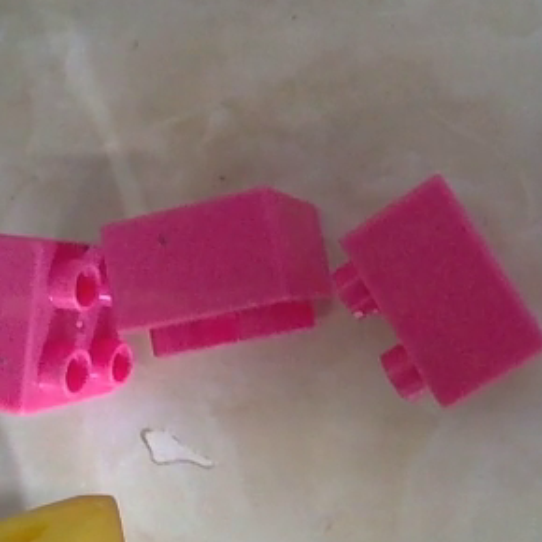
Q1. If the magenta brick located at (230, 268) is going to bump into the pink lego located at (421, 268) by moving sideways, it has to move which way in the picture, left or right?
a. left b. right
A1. b. right

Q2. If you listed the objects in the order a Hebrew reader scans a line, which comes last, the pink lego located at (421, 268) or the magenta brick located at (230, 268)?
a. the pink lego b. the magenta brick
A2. b. the magenta brick

